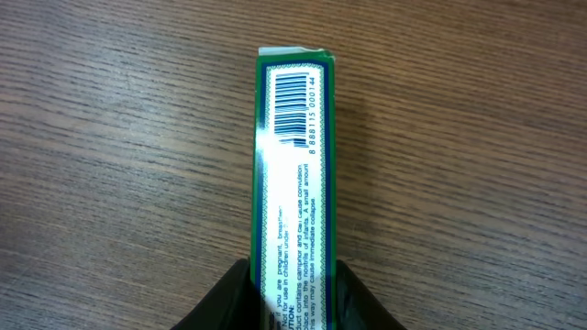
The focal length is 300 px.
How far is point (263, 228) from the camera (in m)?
0.082
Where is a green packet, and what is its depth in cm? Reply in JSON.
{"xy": [294, 174], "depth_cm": 8.4}
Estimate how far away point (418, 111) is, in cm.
12.2
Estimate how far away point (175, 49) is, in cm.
12.9
